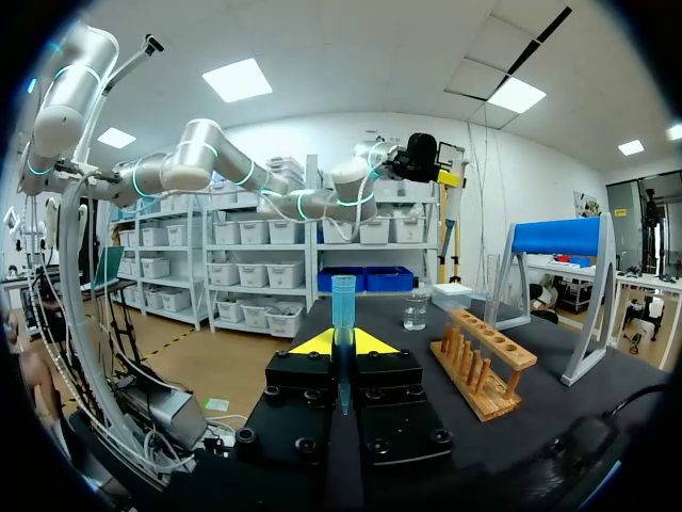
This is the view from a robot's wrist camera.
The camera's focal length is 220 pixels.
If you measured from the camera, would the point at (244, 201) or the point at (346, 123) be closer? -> The point at (244, 201)
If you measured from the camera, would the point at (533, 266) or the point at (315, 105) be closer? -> The point at (533, 266)
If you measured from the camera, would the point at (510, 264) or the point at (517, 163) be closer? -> The point at (510, 264)
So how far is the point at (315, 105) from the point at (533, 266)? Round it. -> Around 3.0 m
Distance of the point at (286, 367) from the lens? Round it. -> Around 0.1 m
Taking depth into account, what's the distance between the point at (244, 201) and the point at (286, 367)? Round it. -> Around 2.2 m
